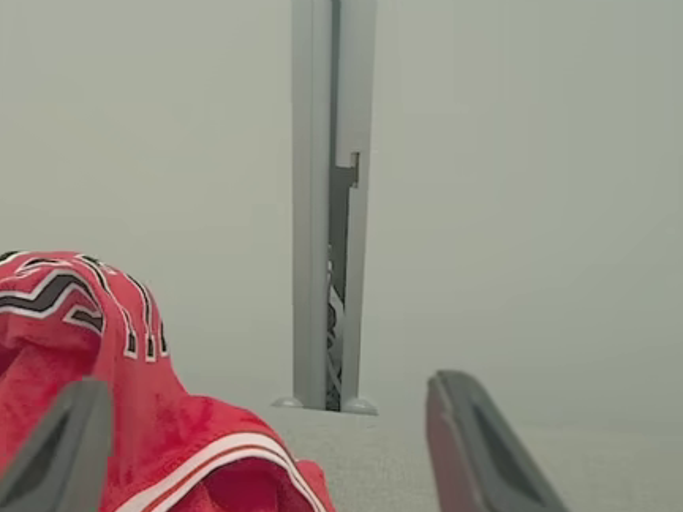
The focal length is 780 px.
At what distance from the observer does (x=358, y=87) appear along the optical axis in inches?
28.81

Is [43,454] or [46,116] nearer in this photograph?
[43,454]

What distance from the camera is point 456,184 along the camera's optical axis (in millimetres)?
747

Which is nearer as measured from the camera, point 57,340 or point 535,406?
point 57,340

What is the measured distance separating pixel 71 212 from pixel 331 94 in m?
0.290

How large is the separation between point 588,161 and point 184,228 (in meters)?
0.386

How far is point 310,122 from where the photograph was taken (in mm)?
743

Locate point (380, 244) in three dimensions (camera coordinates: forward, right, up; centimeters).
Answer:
(77.1, 3.7, 1.1)

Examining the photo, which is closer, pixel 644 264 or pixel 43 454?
pixel 43 454

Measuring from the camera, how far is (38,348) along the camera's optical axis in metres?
0.280

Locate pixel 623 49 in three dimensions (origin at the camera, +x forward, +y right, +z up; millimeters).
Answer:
(701, 241, 178)

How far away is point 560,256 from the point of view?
756 millimetres

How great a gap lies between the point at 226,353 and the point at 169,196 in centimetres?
17.5

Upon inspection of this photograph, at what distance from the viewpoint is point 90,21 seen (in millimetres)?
726

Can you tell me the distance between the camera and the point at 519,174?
2.425 feet

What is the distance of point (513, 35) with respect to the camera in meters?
0.706

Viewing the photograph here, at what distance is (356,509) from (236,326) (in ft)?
1.405
